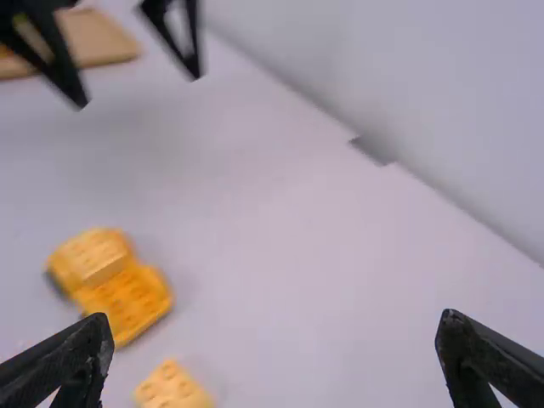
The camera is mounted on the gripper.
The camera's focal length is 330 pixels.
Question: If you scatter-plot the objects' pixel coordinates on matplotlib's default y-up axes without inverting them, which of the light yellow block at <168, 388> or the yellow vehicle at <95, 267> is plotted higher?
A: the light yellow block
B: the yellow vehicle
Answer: A

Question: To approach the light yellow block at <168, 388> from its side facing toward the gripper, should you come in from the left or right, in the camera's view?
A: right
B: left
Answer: A

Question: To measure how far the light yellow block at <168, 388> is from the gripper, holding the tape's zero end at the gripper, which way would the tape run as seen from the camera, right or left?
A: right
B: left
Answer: B

